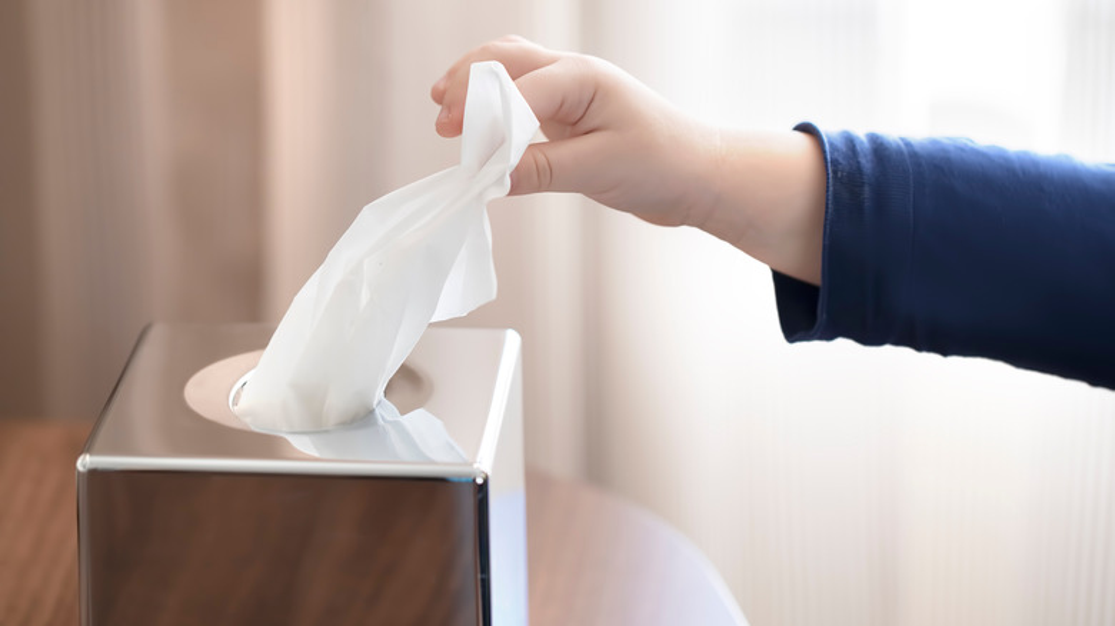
Question: how big is the oval opening in box located at (240, 368) lengthwise
(in mm)
Answer: 80 mm.

Question: how big is the box lid located at (219, 448) lengthwise
(in mm)
Answer: 129 mm.

